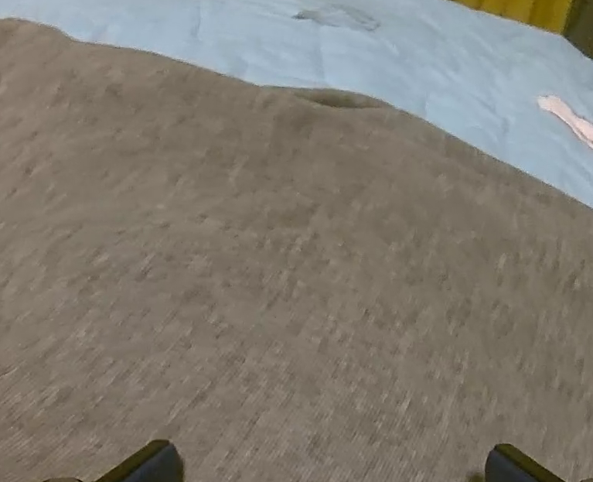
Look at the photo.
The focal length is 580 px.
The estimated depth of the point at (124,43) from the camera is 33.7 centimetres.
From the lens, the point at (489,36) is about 45.7 centimetres away.
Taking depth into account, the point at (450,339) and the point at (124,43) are 26.7 centimetres apart.
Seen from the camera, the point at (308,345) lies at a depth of 18.8 centimetres.
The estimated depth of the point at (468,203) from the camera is 23.1 centimetres.
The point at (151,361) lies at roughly 17.2 centimetres from the camera.
